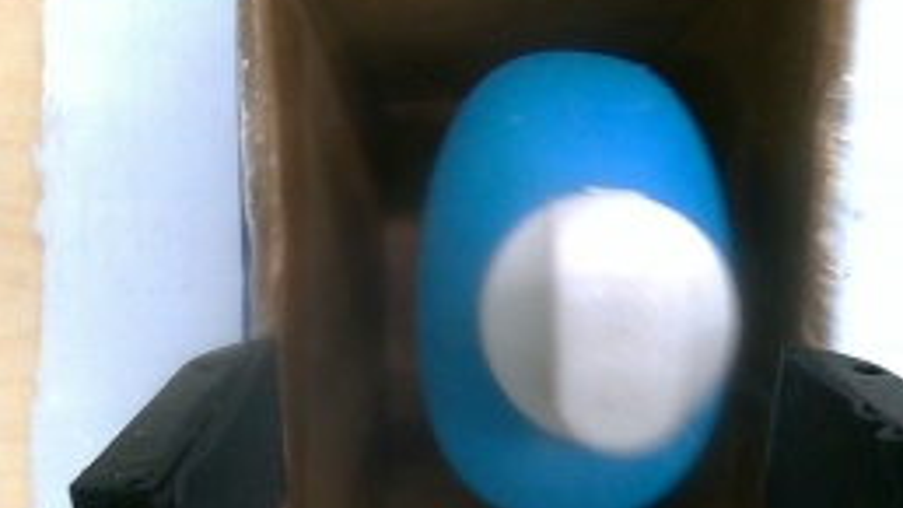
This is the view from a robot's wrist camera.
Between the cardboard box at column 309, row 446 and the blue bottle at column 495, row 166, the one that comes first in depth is the blue bottle.
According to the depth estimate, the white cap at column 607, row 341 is 4 inches from the camera.
